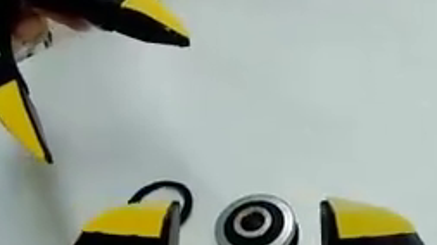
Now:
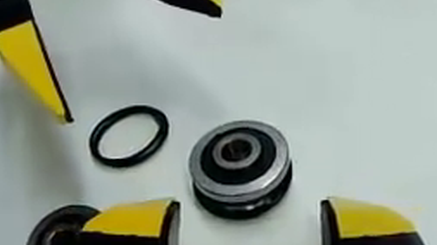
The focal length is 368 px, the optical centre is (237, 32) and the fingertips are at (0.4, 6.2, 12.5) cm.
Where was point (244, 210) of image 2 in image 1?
out of view
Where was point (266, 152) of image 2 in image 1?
[277, 221]
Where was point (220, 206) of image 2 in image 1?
out of view
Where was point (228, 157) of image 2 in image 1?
[247, 227]
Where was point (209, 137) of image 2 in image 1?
[230, 209]
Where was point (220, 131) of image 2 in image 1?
[239, 205]
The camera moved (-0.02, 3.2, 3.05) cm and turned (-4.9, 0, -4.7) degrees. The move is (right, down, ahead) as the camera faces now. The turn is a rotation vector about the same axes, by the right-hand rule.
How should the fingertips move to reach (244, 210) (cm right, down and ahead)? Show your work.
Same point in image 1: out of view, so can't triangulate
Depth ≈ 13.2 cm
Right of the camera ≈ 0.3 cm
Down from the camera ≈ 7.0 cm
From the fingertips = (right, down, depth) - fingertips = (0.3, 7.0, 13.2) - (0.4, 6.2, 12.5) = (-0.1, 0.8, 0.7) cm
Between the fingers? maybe
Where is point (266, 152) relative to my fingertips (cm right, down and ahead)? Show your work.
Same point in image 1: (277, 221)
Lens distortion: too large to triangulate
Depth ≈ 14.3 cm
Right of the camera ≈ 1.2 cm
Down from the camera ≈ 4.9 cm
From the fingertips = (right, down, depth) - fingertips = (1.2, 4.9, 14.3) - (0.4, 6.2, 12.5) = (0.8, -1.3, 1.8) cm
Between the fingers? no
